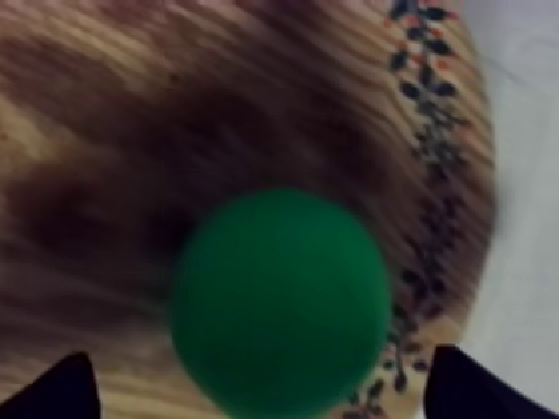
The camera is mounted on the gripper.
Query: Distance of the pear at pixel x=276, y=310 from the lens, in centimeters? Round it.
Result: It's roughly 12 centimeters from the lens.
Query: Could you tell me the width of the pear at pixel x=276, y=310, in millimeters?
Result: Somewhere near 59 millimeters.
